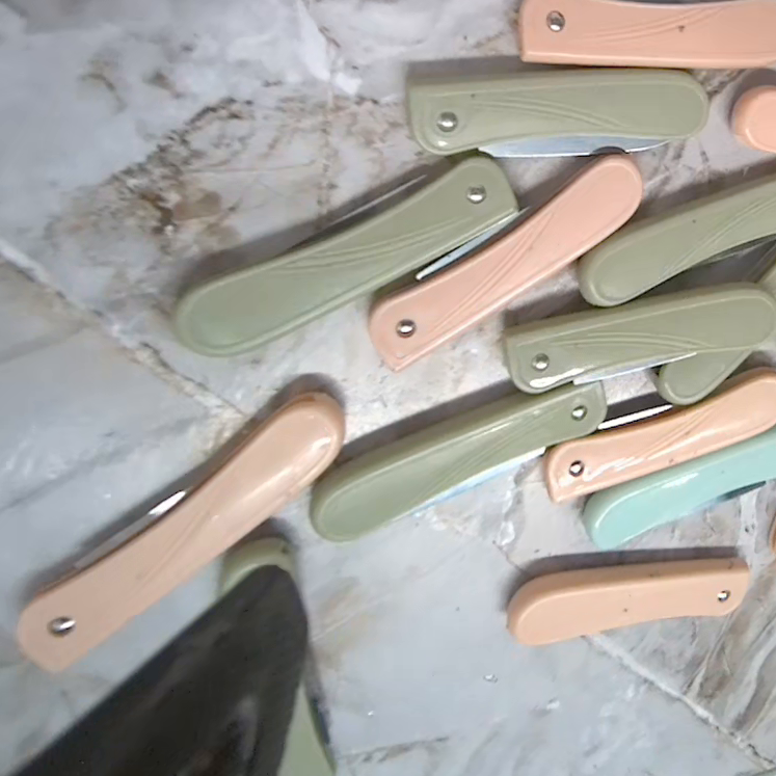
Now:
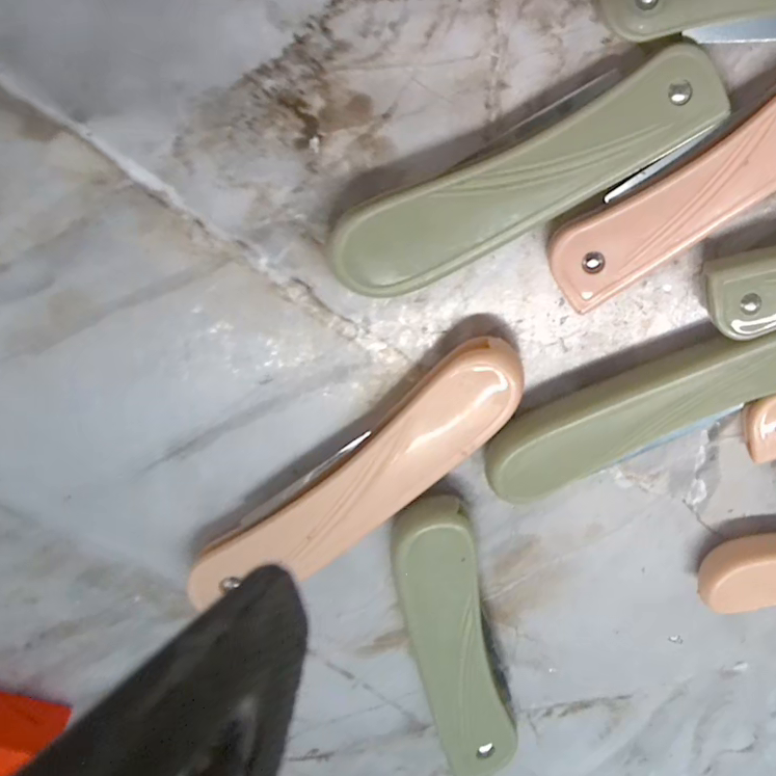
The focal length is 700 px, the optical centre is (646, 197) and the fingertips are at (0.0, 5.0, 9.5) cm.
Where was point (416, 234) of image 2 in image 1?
[253, 303]
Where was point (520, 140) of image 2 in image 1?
[345, 228]
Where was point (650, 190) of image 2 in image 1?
[454, 270]
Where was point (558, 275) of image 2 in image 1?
[376, 340]
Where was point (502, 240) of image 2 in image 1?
[328, 308]
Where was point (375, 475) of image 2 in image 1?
[206, 516]
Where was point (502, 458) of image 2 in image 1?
[325, 499]
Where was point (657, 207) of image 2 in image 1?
[459, 282]
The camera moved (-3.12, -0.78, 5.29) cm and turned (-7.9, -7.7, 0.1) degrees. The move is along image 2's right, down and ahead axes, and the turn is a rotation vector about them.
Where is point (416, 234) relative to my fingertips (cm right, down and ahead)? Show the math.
In image 1: (253, 303)
Lens distortion: small
Without the rotation = (253, 303) rotated by (7.9, 7.7, -0.1) degrees = (372, 203)
Shift in x = 372 - 416 = -44 px
Pixels from centre = 372 - 646 = -274 px
Depth = (focal length * move right - pixels from centre * move ahead) / shift = (700 * (-3.12) - (-274) * 5.29) / (-44) = (-2184 - (-1449.46)) / (-44) = -734.54 / (-44) = 16.7 cm
Right of the camera = (x - centre x) * depth / focal length = (416 - 646) * 16.7 / 700 = -5.5 cm
Down from the camera = (y - centre y) * depth / focal length = (234 - 197) * 16.7 / 700 = 0.9 cm
From the fingertips = (right, down, depth) - fingertips = (-5.5, 0.9, 16.7) - (0.0, 5.0, 9.5) = (-5.5, -4.1, 7.2) cm
Between the fingers? no
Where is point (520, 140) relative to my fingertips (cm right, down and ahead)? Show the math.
In image 1: (345, 228)
Lens distortion: small
Without the rotation = (345, 228) rotated by (7.9, 7.7, -0.1) degrees = (450, 132)
Shift in x = 450 - 520 = -70 px
Pixels from centre = 450 - 646 = -196 px
Depth = (focal length * move right - pixels from centre * move ahead) / shift = (700 * (-3.12) - (-196) * 5.29) / (-70) = (-2184 - (-1036.84)) / (-70) = -1147.16 / (-70) = 16.4 cm
Right of the camera = (x - centre x) * depth / focal length = (520 - 646) * 16.4 / 700 = -3.0 cm
Down from the camera = (y - centre y) * depth / focal length = (140 - 197) * 16.4 / 700 = -1.3 cm
From the fingertips = (right, down, depth) - fingertips = (-3.0, -1.3, 16.4) - (0.0, 5.0, 9.5) = (-3.0, -6.3, 6.9) cm
Between the fingers? no
